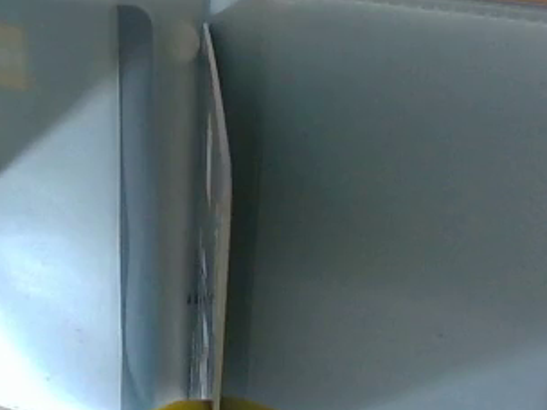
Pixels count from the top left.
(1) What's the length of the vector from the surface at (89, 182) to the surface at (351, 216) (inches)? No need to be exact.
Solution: 2 inches
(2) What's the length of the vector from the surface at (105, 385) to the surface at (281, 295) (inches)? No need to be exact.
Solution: 2 inches
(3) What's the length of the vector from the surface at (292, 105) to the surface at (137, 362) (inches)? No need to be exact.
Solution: 2 inches
